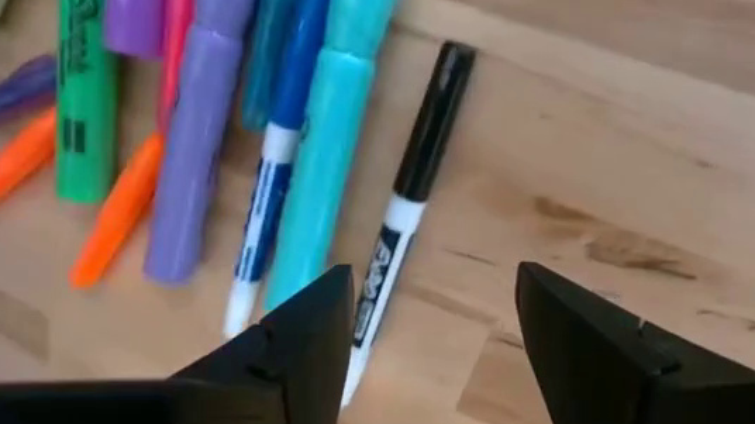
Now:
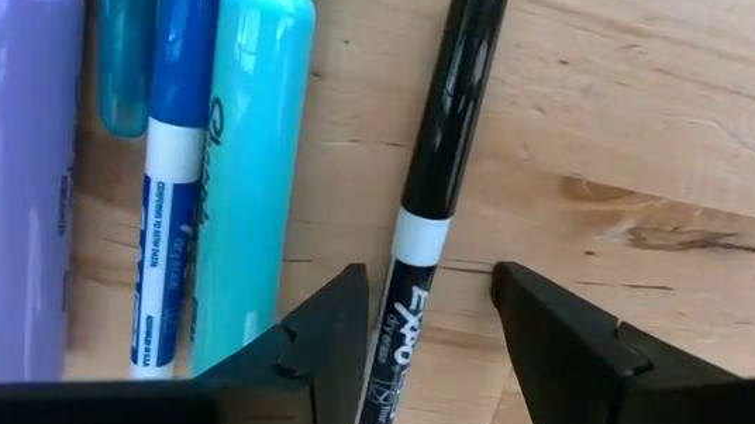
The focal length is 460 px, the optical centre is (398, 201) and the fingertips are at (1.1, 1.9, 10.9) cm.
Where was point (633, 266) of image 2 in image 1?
[589, 273]
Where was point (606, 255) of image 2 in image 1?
[568, 261]
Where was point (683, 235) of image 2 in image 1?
[630, 256]
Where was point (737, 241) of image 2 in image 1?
[676, 268]
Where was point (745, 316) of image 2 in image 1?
[682, 328]
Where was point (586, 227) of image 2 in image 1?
[554, 238]
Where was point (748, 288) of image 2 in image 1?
[684, 307]
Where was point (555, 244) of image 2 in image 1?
[530, 246]
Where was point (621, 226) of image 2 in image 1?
[581, 241]
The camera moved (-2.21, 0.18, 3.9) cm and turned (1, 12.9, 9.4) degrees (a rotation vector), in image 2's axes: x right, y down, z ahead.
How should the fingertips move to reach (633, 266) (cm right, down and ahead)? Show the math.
Match in image 1: (589, 273)
Lens distortion: small
With the camera's turn undone = (589, 273) rotated by (-1, -12.9, -9.4) degrees = (486, 254)
Shift in x = 486 - 633 = -147 px
Pixels from centre = 486 - 398 = 88 px
Depth = (focal length × move right - pixels from centre × move ahead) / shift = (460 × (-2.21) - 88 × 3.9) / (-147) = (-1016.6 - 343.2) / (-147) = -1359.8 / (-147) = 9.3 cm
Right of the camera = (x - centre x) × depth / focal length = (633 - 398) × 9.3 / 460 = 4.8 cm
Down from the camera = (y - centre y) × depth / focal length = (266 - 201) × 9.3 / 460 = 1.3 cm
From the fingertips = (right, down, depth) - fingertips = (4.8, 1.3, 9.3) - (1.1, 1.9, 10.9) = (3.7, -0.6, -1.6) cm
Would closing now pinch that exact spot? maybe
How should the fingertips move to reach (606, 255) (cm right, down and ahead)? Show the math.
Match in image 1: (568, 261)
Lens distortion: small
With the camera's turn undone = (568, 261) rotated by (-1, -12.9, -9.4) degrees = (466, 247)
Shift in x = 466 - 606 = -140 px
Pixels from centre = 466 - 398 = 68 px
Depth = (focal length × move right - pixels from centre × move ahead) / shift = (460 × (-2.21) - 68 × 3.9) / (-140) = (-1016.6 - 265.2) / (-140) = -1281.8 / (-140) = 9.2 cm
Right of the camera = (x - centre x) × depth / focal length = (606 - 398) × 9.2 / 460 = 4.2 cm
Down from the camera = (y - centre y) × depth / focal length = (255 - 201) × 9.2 / 460 = 1.1 cm
From the fingertips = (right, down, depth) - fingertips = (4.2, 1.1, 9.2) - (1.1, 1.9, 10.9) = (3.1, -0.8, -1.7) cm
Would closing now pinch that exact spot? maybe
